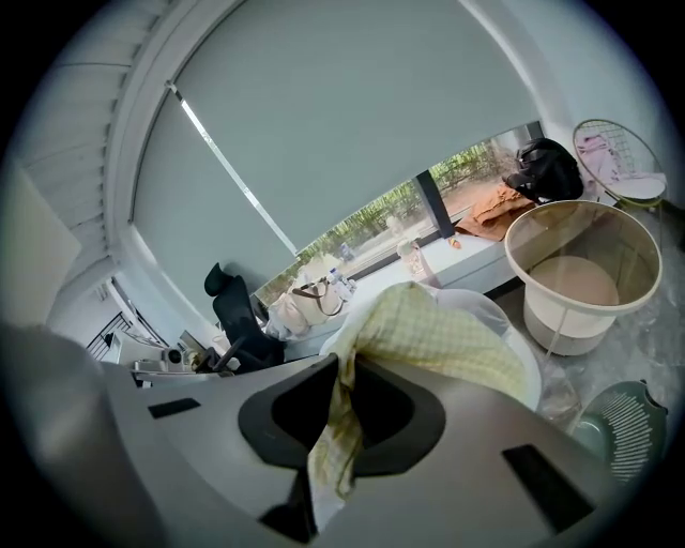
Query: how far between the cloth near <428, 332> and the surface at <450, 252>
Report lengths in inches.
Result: 31.9in
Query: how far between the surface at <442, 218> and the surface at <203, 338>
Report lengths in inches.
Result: 108.7in
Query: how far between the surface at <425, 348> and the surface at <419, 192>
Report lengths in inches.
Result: 36.0in
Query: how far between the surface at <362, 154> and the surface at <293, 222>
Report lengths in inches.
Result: 19.9in
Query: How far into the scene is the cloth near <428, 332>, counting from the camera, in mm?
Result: 98mm
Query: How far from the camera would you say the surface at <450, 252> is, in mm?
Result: 731mm
